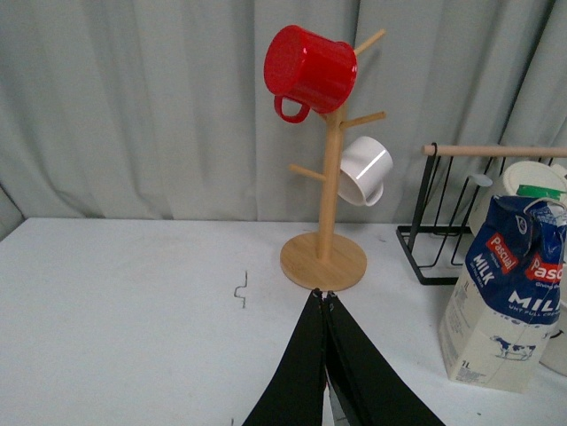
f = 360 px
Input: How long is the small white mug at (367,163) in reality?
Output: Somewhere around 9.1 centimetres.
